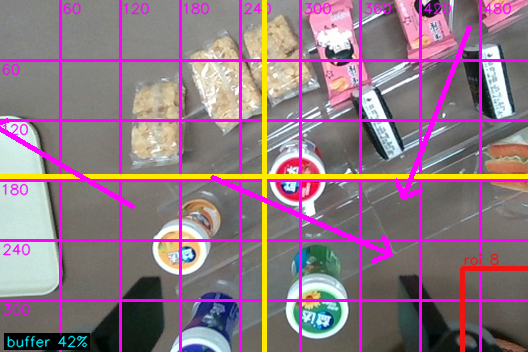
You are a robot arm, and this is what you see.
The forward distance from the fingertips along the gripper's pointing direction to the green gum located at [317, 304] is 18.1 cm.
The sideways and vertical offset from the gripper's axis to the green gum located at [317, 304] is 1.6 cm to the right and 11.2 cm down.
